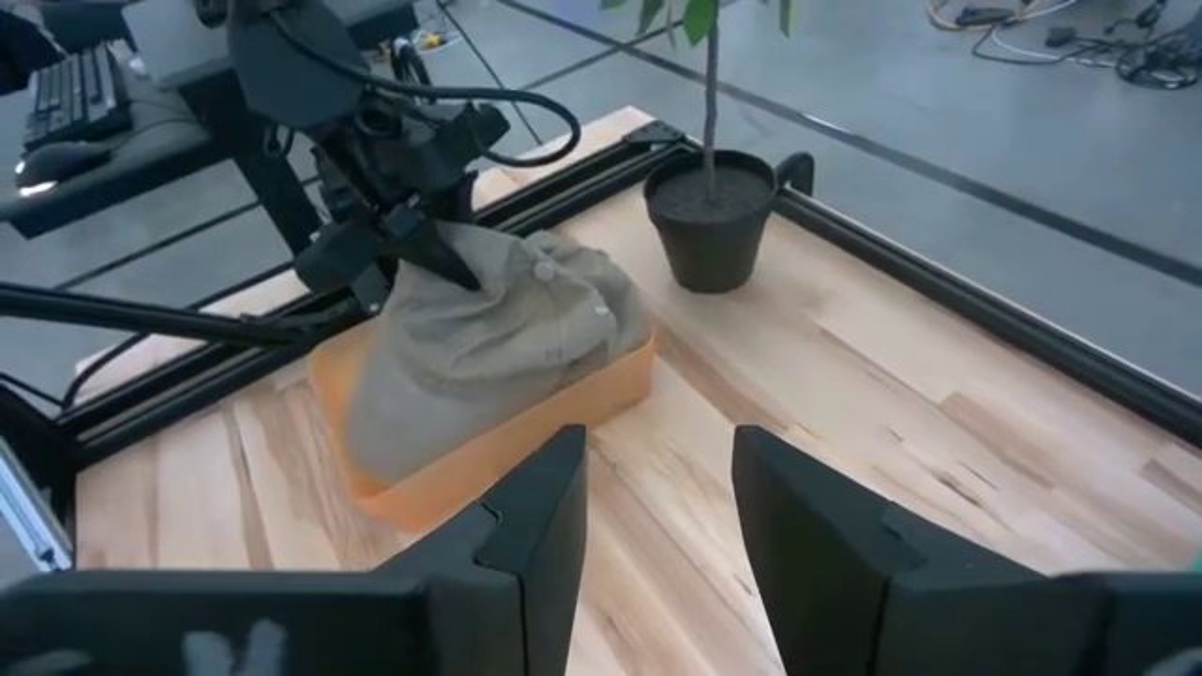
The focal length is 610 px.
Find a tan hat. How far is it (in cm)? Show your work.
Pixel: (493, 337)
Edges: (355, 389), (600, 251)
Span in pixels = sqrt((600 - 355)^2 + (389 - 251)^2) = 281 px
Physical span: about 22.4 cm
Distance = focal length * physical span / span in pixels = 610 * 22.4 / 281 = 48.6 cm
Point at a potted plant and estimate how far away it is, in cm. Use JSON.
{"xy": [714, 222], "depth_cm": 51.7}
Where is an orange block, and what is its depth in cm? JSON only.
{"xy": [562, 408], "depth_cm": 46.8}
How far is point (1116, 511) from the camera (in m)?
0.395
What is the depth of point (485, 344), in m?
0.452
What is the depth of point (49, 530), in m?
0.502
